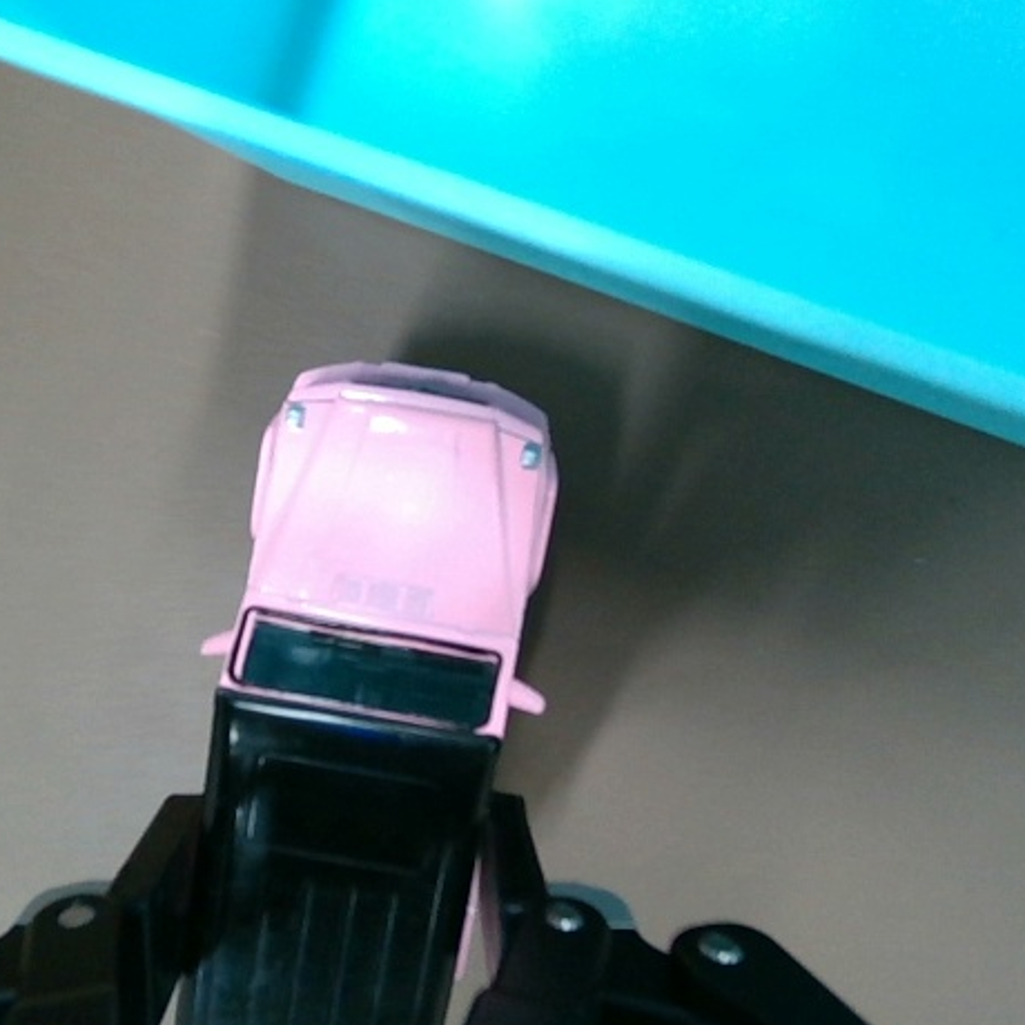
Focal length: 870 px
**Question:** Is the width of the pink jeep toy too great for fingers that open to 30 mm? (Y/N)
**Answer:** Y

**Question:** To get to the turquoise bin at x=847, y=179, must the pink jeep toy move right or left in the picture?
**Answer:** right

**Question:** In the image, should the pink jeep toy move up or down to reach the turquoise bin at x=847, y=179?
**Answer:** up

